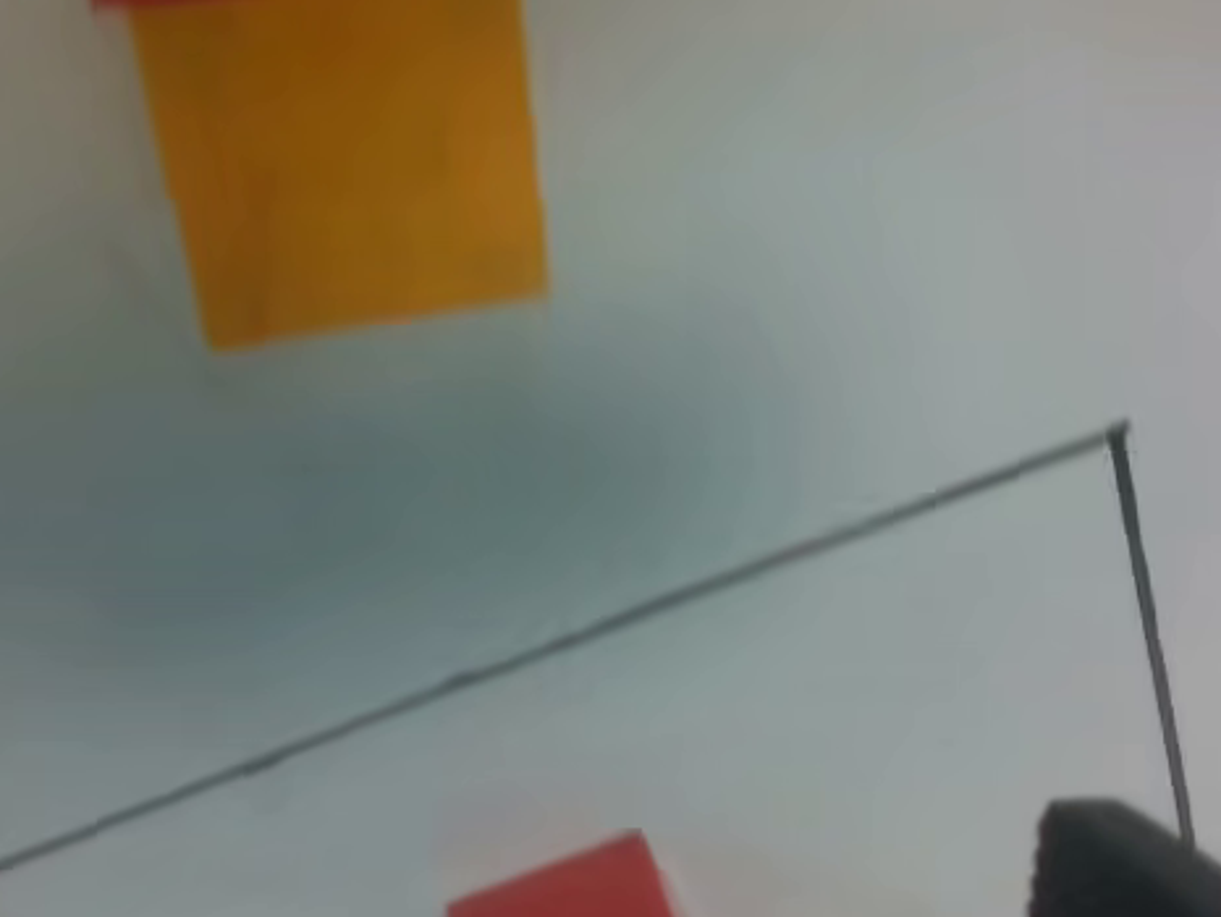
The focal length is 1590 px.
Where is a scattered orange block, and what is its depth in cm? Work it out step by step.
Location: (341, 124)
Endpoints: (170, 186), (530, 116)
Span in the image = √((530 - 170)² + (186 - 116)²) = 367 px
Physical span ≈ 3.8 cm
Depth = focal length · physical span / span in the image = 1590 · 3.8 / 367 = 16.5 cm
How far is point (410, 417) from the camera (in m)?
0.230
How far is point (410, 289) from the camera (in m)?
0.177
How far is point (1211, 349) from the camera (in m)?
0.240
